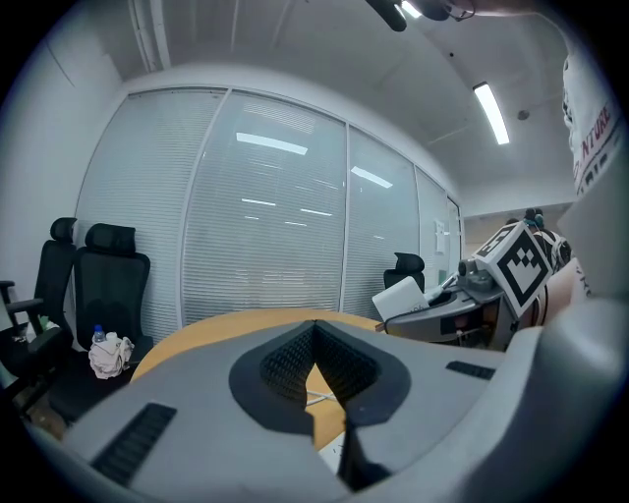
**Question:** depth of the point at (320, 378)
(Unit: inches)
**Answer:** The depth is 12.4 in.

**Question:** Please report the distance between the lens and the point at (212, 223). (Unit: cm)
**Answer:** The camera is 74.3 cm from the point at (212, 223).

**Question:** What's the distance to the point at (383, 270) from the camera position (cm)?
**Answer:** 123.8 cm or so.

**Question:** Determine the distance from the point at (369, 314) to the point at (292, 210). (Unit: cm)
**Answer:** 103.7 cm

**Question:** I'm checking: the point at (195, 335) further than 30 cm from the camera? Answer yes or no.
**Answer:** yes

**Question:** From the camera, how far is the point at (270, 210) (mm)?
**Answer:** Close to 877 mm.

